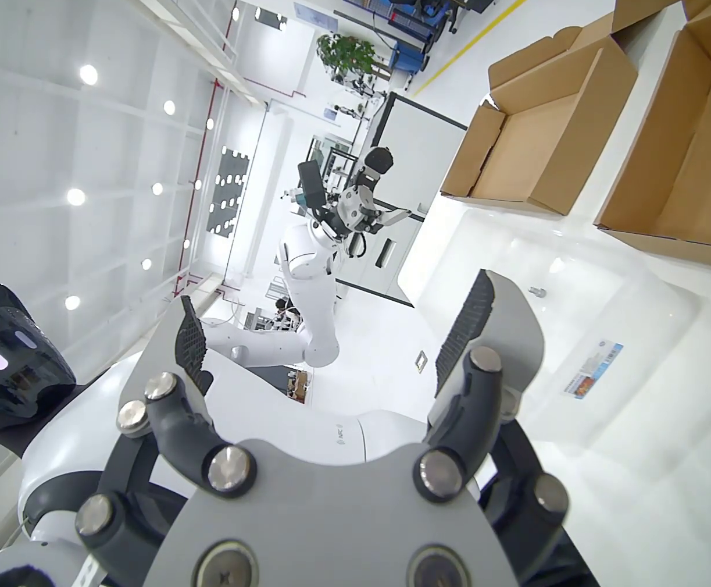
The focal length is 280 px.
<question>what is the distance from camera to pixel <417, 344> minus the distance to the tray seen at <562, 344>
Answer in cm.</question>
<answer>184.5</answer>
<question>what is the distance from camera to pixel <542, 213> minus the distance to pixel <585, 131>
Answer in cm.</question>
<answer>7.2</answer>
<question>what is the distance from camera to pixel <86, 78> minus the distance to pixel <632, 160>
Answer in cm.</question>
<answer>230.2</answer>
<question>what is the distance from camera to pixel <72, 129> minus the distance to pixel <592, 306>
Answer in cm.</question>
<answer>231.8</answer>
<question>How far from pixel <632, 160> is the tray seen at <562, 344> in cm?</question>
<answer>21.2</answer>
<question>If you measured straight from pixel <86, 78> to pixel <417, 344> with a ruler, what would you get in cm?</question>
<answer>438.0</answer>
